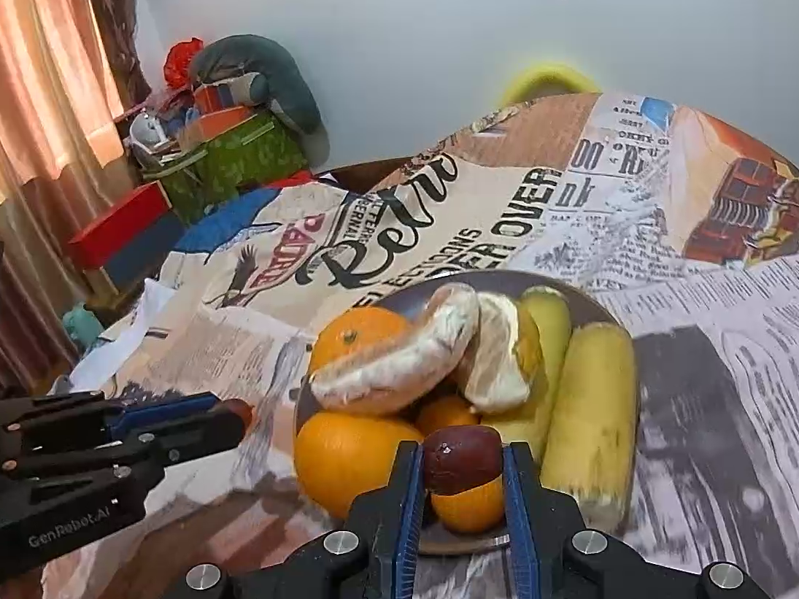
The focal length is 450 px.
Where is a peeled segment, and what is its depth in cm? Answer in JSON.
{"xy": [380, 379], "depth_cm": 18.2}
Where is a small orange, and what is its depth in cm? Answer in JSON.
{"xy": [344, 455], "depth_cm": 17.7}
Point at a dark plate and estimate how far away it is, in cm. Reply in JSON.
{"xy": [436, 540], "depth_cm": 18.5}
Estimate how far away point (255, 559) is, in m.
0.197
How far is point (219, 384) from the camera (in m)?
0.301
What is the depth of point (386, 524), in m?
0.081
